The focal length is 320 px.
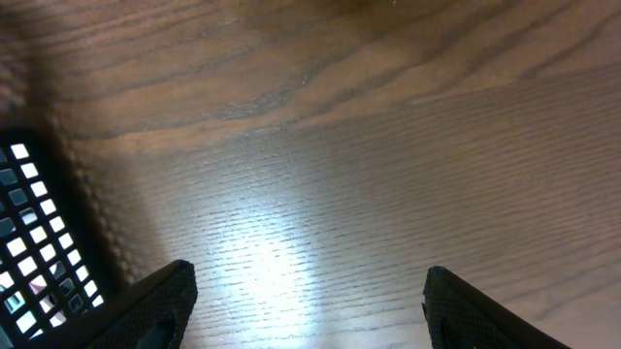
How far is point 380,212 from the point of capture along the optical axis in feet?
0.714

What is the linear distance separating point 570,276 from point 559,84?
5.47 inches

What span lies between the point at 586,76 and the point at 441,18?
9.7cm

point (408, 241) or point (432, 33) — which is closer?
point (432, 33)

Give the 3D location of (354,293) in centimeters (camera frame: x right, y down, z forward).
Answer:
(3.5, 9.0, 23.5)

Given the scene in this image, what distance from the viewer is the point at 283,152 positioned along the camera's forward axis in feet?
0.684

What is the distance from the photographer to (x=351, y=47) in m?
0.190

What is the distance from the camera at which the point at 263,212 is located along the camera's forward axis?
220 millimetres

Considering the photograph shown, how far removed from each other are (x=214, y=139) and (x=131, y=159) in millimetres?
60

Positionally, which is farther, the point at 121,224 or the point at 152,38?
the point at 121,224

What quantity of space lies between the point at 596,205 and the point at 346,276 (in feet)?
0.580

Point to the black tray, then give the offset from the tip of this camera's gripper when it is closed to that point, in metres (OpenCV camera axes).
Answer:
[23, 223], offset (-0.160, -0.006, 0.082)

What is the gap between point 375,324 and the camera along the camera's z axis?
242 mm

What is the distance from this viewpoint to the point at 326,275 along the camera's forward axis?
0.761ft

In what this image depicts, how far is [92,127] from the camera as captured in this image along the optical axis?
0.207m

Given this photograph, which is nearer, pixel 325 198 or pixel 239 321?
pixel 325 198

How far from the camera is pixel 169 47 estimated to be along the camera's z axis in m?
0.193

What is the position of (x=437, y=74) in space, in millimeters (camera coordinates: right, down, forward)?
(80, -61, 193)
